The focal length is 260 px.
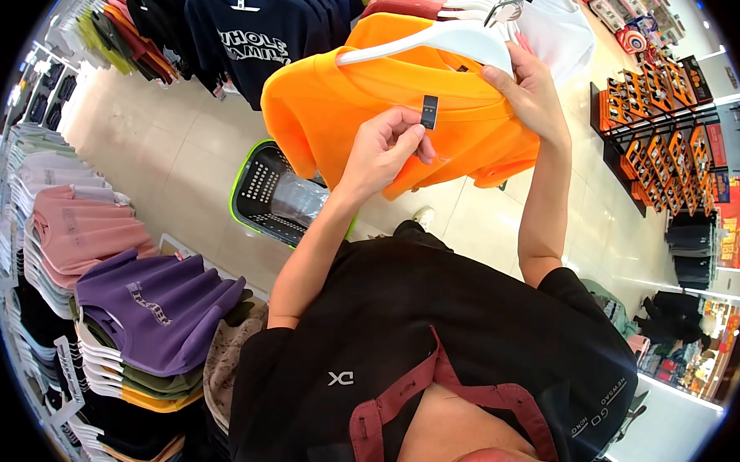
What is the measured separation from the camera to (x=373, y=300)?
0.323 meters

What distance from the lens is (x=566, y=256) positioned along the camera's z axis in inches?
82.85

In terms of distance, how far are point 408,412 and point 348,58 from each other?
32.3cm

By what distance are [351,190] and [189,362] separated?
58.1 cm

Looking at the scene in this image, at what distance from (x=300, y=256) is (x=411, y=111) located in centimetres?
22.4

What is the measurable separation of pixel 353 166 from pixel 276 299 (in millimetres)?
231

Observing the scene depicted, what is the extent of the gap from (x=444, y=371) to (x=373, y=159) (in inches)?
8.55

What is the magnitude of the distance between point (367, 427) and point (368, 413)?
11mm

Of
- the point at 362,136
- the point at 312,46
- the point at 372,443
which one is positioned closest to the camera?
the point at 372,443

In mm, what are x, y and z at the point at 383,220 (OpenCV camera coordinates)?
(81, -64, 1550)

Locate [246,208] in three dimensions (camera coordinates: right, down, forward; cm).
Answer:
(-57.0, -10.1, 107.2)

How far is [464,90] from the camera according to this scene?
0.229 m

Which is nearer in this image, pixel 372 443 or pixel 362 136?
pixel 372 443

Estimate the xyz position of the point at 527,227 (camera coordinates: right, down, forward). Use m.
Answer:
(0.246, -0.004, 0.342)

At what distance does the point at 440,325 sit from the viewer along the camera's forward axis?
0.254m

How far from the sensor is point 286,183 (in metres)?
1.404

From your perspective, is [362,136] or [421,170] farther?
[421,170]

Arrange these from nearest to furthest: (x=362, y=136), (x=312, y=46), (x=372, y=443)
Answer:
1. (x=372, y=443)
2. (x=362, y=136)
3. (x=312, y=46)

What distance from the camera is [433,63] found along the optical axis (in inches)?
16.99

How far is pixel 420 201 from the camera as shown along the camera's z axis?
5.158ft

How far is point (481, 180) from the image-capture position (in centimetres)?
51.5

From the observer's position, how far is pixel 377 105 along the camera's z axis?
0.277 metres
